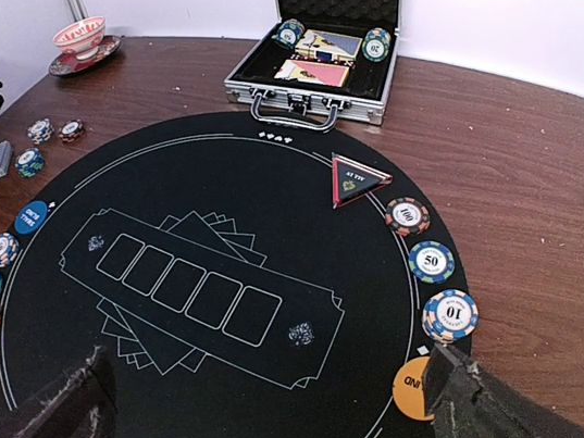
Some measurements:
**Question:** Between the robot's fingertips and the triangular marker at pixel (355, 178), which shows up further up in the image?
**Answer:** the triangular marker at pixel (355, 178)

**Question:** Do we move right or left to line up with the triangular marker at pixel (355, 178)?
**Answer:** right

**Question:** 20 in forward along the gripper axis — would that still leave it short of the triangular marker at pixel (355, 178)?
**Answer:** nope

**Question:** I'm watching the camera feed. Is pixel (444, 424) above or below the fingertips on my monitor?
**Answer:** below

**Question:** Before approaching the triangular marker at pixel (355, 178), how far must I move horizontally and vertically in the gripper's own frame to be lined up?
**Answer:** right: 3.3 in, down: 2.3 in

